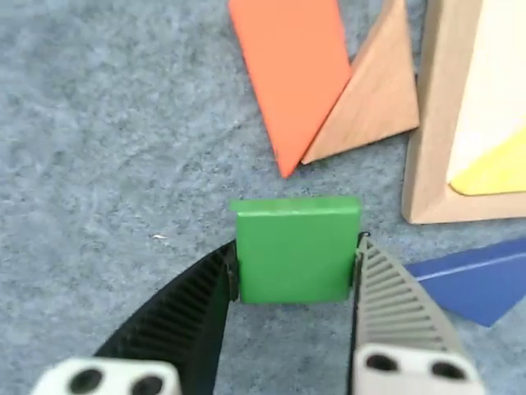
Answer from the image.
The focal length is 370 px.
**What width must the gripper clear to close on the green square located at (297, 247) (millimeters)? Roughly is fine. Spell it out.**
Thirty-eight millimetres.

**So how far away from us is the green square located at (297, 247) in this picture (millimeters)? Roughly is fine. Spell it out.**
One hundred eighteen millimetres.

